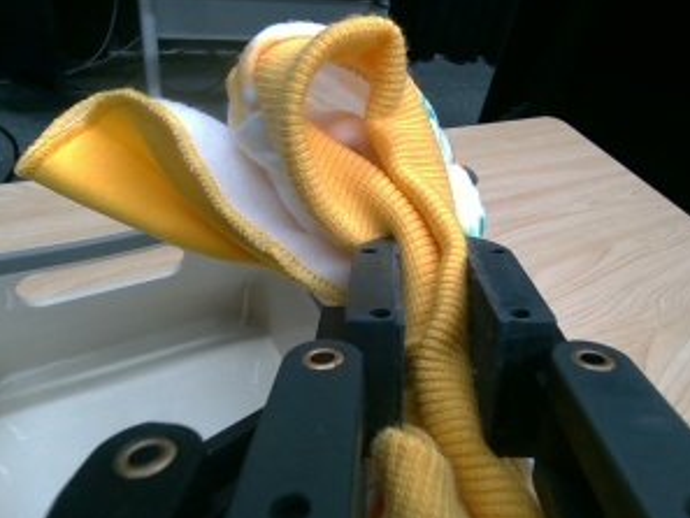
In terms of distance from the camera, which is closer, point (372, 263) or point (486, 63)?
point (372, 263)

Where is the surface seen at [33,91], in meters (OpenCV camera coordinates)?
(-0.970, -0.525, 1.630)

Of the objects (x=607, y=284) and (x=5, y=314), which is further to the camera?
(x=607, y=284)

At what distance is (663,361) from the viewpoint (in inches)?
15.47

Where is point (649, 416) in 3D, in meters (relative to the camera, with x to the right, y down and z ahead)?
(0.036, 0.019, 0.057)

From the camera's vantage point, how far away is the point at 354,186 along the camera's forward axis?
0.117 meters

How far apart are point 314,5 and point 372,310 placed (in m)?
1.734

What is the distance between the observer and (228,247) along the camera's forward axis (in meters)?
0.140

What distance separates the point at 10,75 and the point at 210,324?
1466 millimetres

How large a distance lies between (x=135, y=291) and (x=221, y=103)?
1608 mm

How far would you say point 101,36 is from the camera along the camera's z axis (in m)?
1.675

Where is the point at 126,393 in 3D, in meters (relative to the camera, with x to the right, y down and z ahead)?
(-0.126, 0.078, 0.303)

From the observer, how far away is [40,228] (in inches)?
15.05

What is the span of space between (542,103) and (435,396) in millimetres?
1429

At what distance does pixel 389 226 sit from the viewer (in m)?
0.112

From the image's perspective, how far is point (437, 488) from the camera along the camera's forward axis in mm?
75

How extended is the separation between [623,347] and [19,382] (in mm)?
421

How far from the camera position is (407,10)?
206.3cm

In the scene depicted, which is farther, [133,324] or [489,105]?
[489,105]

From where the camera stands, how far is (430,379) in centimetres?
8.9

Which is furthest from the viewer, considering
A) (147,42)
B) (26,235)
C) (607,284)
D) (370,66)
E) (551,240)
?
(147,42)

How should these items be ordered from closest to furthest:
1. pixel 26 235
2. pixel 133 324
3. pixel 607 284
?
pixel 133 324 → pixel 26 235 → pixel 607 284

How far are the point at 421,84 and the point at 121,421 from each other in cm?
214.5
